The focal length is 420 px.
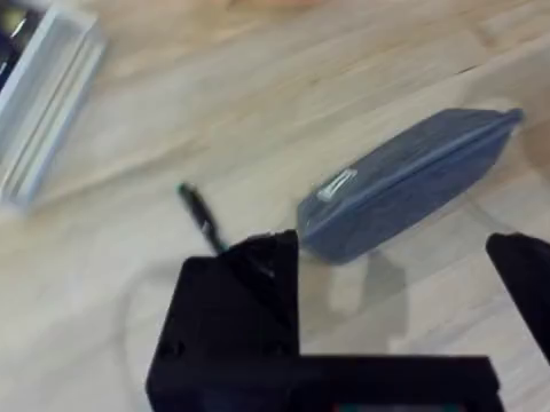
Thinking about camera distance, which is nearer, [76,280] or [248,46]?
[76,280]

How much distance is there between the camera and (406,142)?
0.376 m

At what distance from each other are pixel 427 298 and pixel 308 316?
0.403ft

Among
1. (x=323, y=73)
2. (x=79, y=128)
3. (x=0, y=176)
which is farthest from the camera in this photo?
(x=323, y=73)

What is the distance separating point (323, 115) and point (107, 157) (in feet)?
0.732

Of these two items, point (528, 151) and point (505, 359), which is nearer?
point (505, 359)

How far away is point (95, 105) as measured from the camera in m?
0.430

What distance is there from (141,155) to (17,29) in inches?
6.42

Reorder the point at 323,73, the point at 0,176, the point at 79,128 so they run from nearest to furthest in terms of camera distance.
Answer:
the point at 0,176
the point at 79,128
the point at 323,73

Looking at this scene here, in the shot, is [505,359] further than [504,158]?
No

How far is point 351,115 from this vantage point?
1.461ft

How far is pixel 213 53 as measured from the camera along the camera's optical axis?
0.448m

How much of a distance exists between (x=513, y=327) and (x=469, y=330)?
0.048 meters

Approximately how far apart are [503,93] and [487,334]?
26.8 cm

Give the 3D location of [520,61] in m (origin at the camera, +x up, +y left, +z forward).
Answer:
(0.168, -0.286, 0.470)

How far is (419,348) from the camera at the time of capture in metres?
0.402

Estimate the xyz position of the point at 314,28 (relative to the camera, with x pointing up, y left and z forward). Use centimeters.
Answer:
(19.7, -4.4, 46.2)

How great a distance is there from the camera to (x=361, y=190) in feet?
1.095

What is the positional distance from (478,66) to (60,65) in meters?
0.442

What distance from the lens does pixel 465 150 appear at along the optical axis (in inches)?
13.74

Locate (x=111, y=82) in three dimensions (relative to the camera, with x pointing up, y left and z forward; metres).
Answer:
(0.125, 0.165, 0.435)

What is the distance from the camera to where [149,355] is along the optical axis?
1.265 ft

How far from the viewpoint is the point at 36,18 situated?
41.2cm
